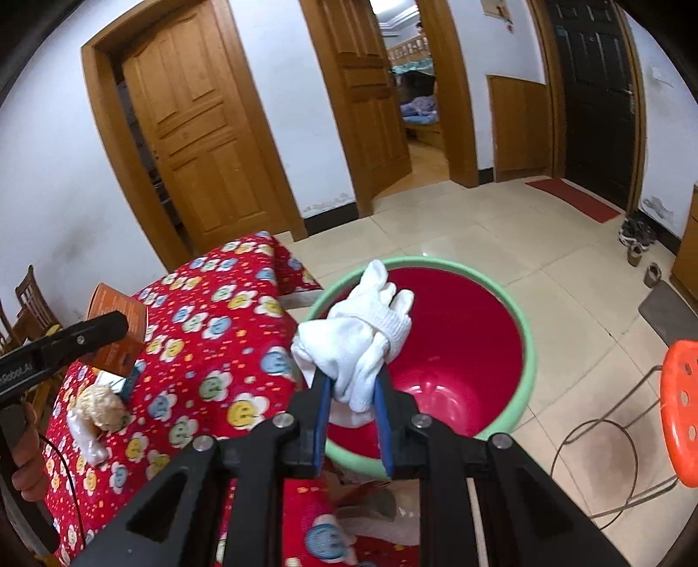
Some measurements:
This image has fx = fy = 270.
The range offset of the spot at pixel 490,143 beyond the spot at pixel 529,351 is 135.0 centimeters.
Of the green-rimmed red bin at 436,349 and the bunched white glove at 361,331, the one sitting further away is the green-rimmed red bin.
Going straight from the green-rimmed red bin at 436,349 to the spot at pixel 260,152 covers 156.7 centimeters.
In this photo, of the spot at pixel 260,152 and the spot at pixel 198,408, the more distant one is the spot at pixel 260,152.
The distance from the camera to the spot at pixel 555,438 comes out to 49.9 centimeters.
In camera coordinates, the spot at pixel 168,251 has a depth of 142.9 centimeters.
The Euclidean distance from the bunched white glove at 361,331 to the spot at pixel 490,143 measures 213.5 centimeters.
